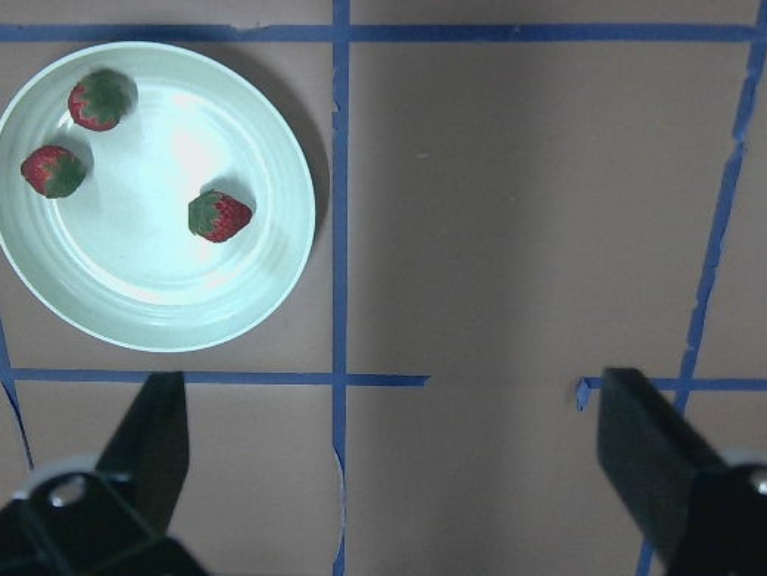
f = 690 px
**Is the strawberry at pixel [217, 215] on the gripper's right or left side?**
Easy: left.

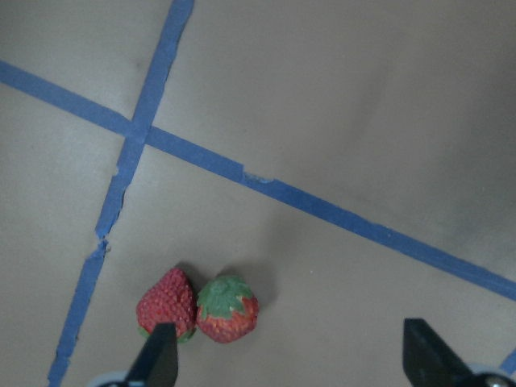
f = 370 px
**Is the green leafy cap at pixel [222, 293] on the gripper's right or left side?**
Easy: left.

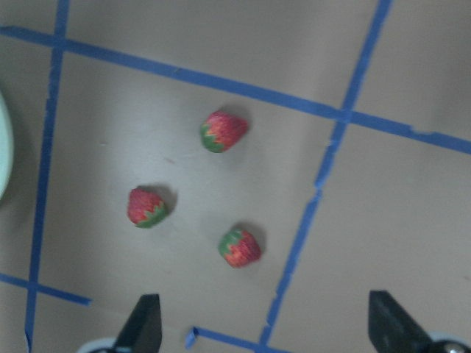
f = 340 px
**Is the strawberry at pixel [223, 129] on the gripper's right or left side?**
Easy: left.

